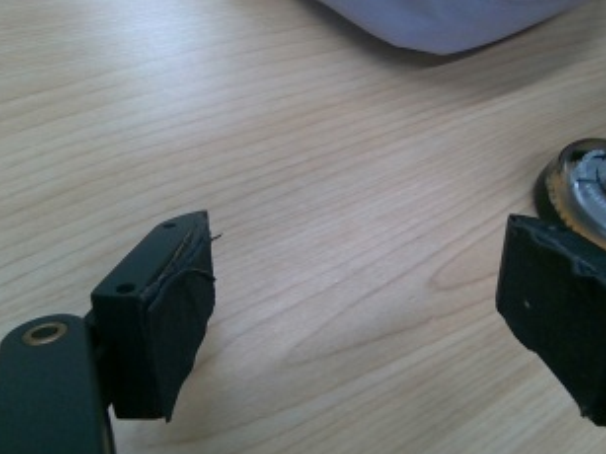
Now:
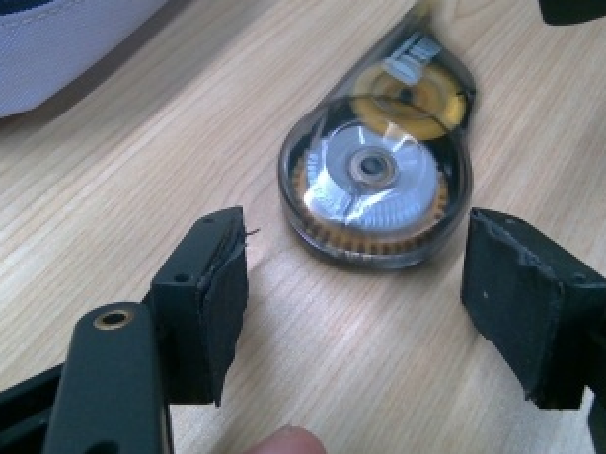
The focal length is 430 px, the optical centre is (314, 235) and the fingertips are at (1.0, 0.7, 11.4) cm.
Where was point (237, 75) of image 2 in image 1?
[562, 95]
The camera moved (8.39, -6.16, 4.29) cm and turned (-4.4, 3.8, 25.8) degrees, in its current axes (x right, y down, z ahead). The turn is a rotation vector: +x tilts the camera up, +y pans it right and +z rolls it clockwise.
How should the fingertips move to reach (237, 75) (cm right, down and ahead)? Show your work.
Same point in image 1: (562, 95)
Lens distortion: small
With the camera's turn undone = (562, 95) rotated by (4.4, -3.8, -25.8) degrees = (442, -26)
Parallax in x = 442 - 237 = 205 px
Pixels from centre = 442 - 314 = 128 px
Depth = (focal length * move right - pixels from centre * move ahead) / parallax = (430 * 8.39 - 128 * 4.29) / 205 = (3607.7 - 549.12) / 205 = 3058.58 / 205 = 14.9 cm
Right of the camera = (x - centre x) * depth / focal length = (237 - 314) * 14.9 / 430 = -2.7 cm
Down from the camera = (y - centre y) * depth / focal length = (75 - 235) * 14.9 / 430 = -5.5 cm
Offset = (right, down, depth) - fingertips = (-2.7, -5.5, 14.9) - (1.0, 0.7, 11.4) = (-3.7, -6.2, 3.5) cm
Would closing now pinch that exact spot? no
